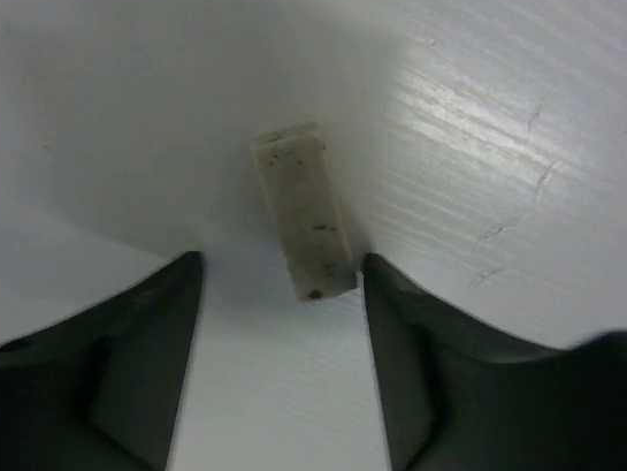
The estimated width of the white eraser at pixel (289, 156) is 1.9 cm.
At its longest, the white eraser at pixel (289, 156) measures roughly 5.3 cm.
